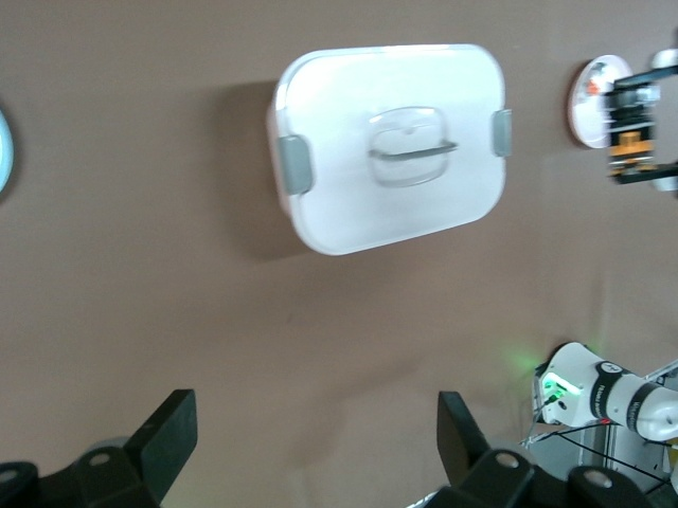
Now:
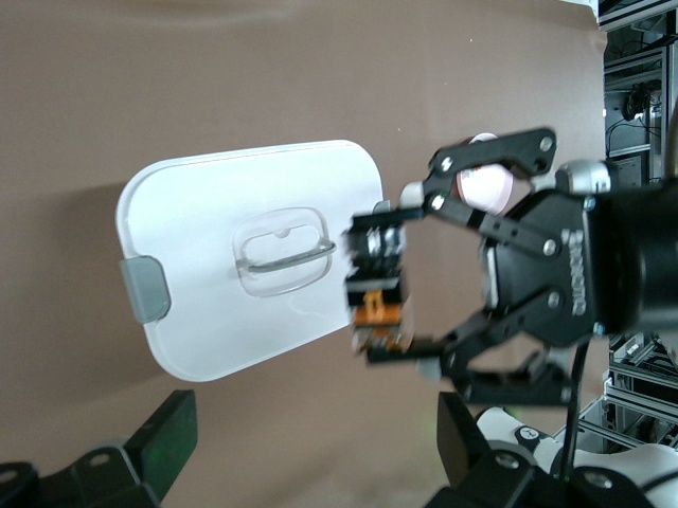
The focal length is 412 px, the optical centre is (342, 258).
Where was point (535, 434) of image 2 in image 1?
[617, 369]
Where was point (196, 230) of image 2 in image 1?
[339, 117]
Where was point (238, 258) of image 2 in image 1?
[370, 149]
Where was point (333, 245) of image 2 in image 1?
[454, 144]
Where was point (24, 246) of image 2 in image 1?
[190, 130]
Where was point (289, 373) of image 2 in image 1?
[390, 274]
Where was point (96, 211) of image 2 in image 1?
[244, 105]
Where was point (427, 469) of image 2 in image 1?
[502, 387]
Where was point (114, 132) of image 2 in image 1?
[262, 33]
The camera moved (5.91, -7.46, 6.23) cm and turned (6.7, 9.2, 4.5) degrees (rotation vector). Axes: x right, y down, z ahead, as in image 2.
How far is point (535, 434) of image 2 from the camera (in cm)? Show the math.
Match in image 1: (617, 369)
Lens distortion: small
With the camera's turn undone = (617, 369) rotated by (-6.7, -9.2, -4.5) degrees = (546, 391)
Parallax in y = 391 - 434 = -43 px
Pixels from centre = 391 - 258 = 133 px
Depth = (focal length · move down - pixels from centre · move ahead) / parallax = (412 · (-7.46) - 133 · 6.23) / (-43) = (-3073.52 - 828.59) / (-43) = -3902.11 / (-43) = 90.7 cm
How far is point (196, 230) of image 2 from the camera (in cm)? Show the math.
Match in image 1: (339, 117)
Lens distortion: small
With the camera's turn undone = (339, 117) rotated by (-6.7, -9.2, -4.5) degrees = (264, 170)
Parallax in x = 264 - 196 = 68 px
Pixels from centre = 264 - 342 = -78 px
Depth = (focal length · move right - pixels from centre · move ahead) / parallax = (412 · 5.91 - (-78) · 6.23) / 68 = (2434.92 - (-485.94)) / 68 = 2920.86 / 68 = 43.0 cm
